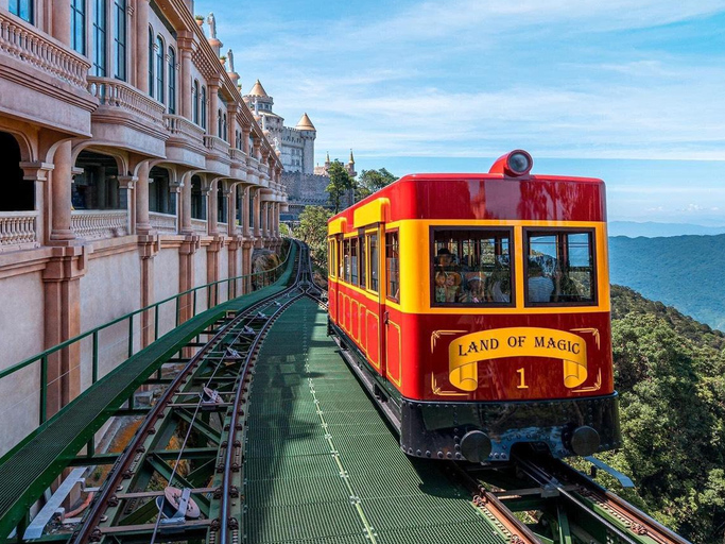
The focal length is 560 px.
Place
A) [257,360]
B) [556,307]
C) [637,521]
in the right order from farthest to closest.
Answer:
[257,360], [556,307], [637,521]

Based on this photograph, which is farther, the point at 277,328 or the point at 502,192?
the point at 277,328

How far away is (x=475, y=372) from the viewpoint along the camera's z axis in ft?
19.7

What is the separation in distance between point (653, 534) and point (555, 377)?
1.70 m

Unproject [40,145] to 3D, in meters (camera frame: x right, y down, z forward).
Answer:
(-5.73, -2.26, 10.17)

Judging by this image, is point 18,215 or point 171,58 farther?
point 171,58

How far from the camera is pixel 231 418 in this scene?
8.14 m

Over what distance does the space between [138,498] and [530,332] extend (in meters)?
4.64

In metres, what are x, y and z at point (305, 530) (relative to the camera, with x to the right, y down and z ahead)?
(-0.54, 2.44, 5.33)

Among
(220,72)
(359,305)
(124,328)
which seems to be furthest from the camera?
(220,72)

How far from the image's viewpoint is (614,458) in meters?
24.0

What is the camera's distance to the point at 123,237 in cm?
1457

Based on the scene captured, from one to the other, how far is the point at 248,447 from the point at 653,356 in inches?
1176

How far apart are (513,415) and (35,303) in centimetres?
875

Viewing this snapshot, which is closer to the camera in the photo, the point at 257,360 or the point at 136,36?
the point at 257,360

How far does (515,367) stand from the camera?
601 cm

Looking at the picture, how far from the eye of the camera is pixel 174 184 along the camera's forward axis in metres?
19.8

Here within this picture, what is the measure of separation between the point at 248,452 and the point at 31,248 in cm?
587

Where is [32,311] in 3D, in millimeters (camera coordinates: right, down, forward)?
(-5915, 714, 10230)

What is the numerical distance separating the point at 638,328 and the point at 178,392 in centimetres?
3035

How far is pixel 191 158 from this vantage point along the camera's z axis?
18655 mm

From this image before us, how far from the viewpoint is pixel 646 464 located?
26.9 meters

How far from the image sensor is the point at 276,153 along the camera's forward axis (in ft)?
175
